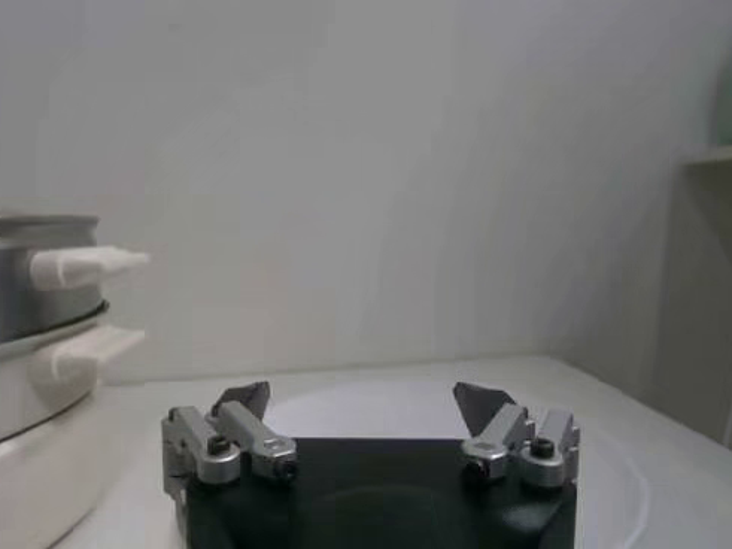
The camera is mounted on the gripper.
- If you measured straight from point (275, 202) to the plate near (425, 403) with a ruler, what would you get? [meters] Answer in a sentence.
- A straight line from point (275, 202) to the plate near (425, 403) would be 0.319 m long.
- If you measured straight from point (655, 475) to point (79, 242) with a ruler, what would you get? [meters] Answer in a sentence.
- A straight line from point (655, 475) to point (79, 242) would be 0.460 m long.
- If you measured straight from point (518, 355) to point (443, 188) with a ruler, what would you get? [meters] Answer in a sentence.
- A straight line from point (518, 355) to point (443, 188) would be 0.262 m long.
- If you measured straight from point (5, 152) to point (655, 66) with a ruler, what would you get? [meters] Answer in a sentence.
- A straight line from point (5, 152) to point (655, 66) would be 0.867 m long.
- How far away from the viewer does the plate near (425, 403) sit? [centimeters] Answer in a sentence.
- Measured from the camera, the plate near (425, 403) is 52.2 cm away.
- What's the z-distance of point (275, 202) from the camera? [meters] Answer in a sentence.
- Looking through the camera, point (275, 202) is about 0.647 m away.
